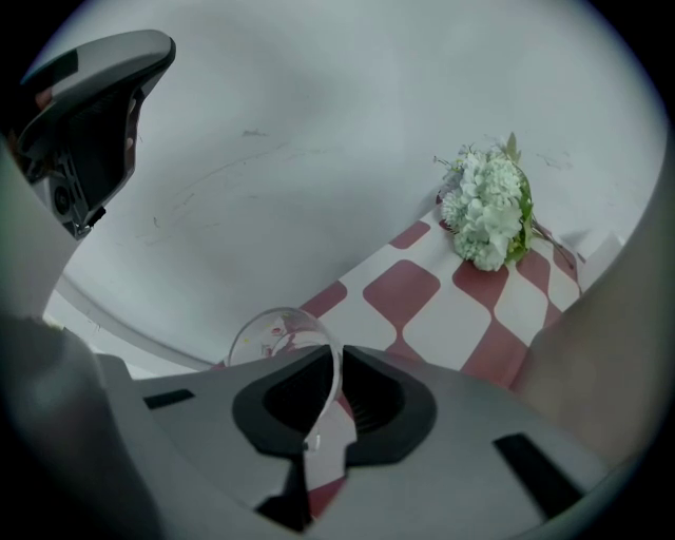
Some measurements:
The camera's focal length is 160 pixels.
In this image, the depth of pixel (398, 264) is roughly 0.202 m.
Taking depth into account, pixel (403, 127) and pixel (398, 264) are 0.421 m apart.
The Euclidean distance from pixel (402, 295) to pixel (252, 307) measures 0.369 m.
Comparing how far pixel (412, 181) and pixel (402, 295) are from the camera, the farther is pixel (412, 181).
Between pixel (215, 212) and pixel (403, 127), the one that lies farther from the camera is pixel (403, 127).
